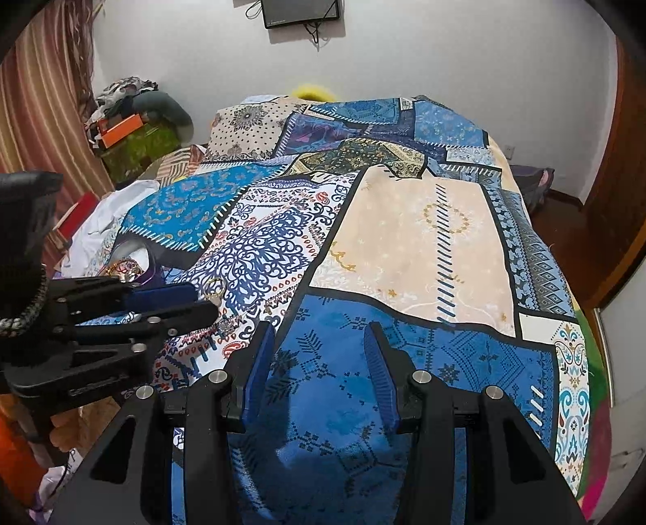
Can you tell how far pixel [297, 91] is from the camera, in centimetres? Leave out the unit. 121.8
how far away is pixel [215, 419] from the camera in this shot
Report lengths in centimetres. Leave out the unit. 5.5
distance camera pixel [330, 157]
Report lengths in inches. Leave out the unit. 16.8
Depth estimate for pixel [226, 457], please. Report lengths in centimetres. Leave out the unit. 4.6
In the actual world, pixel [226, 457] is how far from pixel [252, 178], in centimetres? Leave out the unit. 42.7
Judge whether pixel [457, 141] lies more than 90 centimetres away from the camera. Nope.
